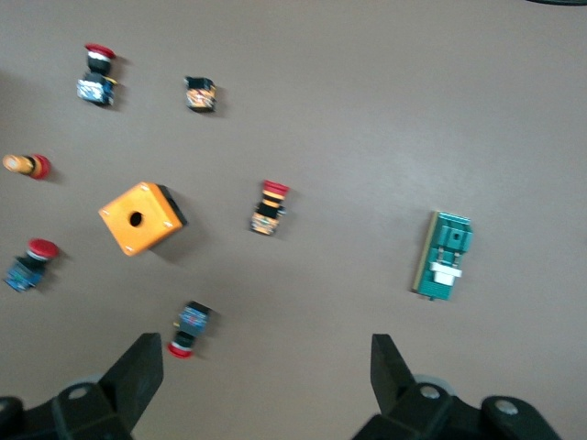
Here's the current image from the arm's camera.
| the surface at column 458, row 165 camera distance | 51 cm |
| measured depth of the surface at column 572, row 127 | 50 cm |
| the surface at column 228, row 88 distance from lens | 52 cm |
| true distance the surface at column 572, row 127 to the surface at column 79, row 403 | 63 cm |
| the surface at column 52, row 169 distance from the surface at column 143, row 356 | 54 cm |
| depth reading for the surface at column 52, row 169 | 54 cm |
